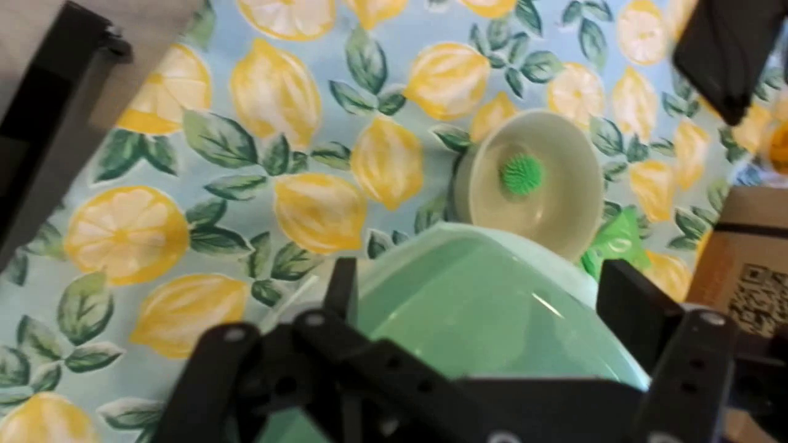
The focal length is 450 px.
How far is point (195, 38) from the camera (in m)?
0.33
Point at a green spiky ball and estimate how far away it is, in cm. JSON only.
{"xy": [522, 175], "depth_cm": 43.3}
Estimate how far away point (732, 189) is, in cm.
59.3
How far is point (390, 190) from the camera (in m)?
0.41
